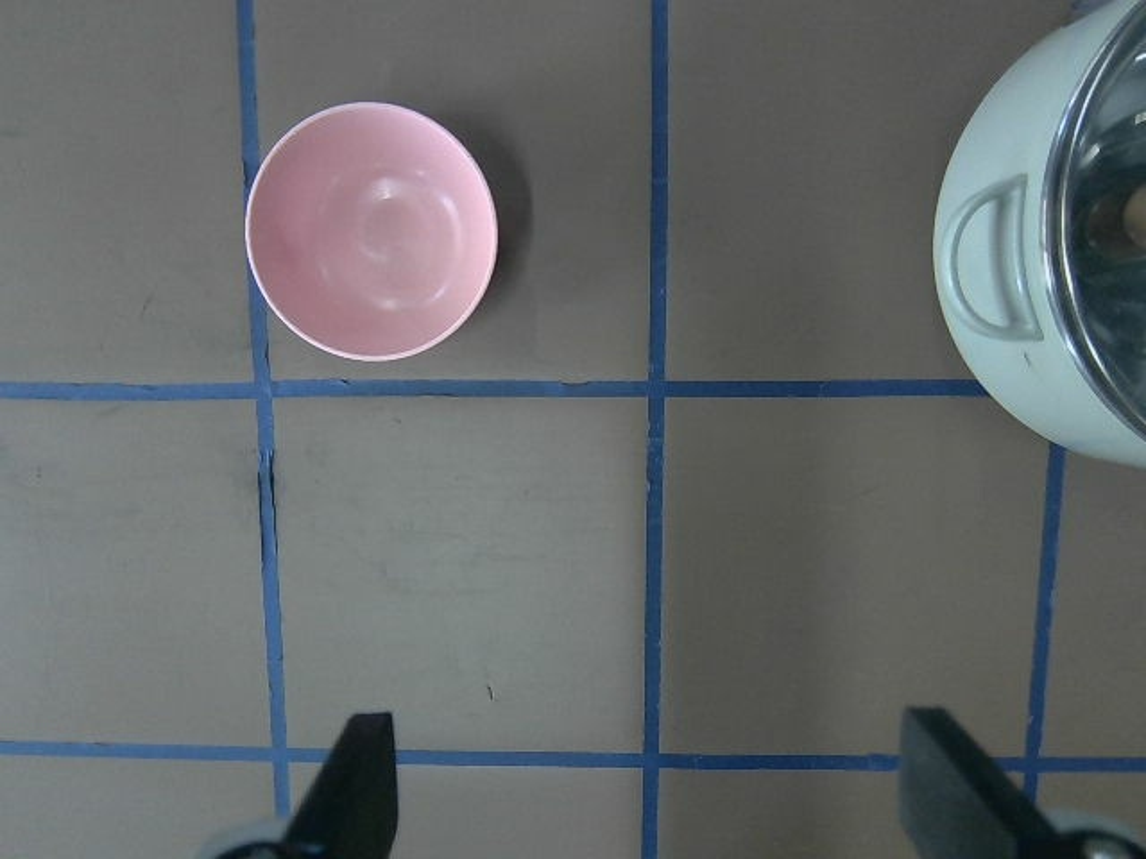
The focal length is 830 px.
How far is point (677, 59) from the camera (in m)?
0.473
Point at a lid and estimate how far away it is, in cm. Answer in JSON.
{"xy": [1080, 161], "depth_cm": 35.2}
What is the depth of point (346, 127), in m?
0.441
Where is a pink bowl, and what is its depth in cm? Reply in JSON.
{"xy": [371, 219], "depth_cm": 48.2}
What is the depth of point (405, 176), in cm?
47.3
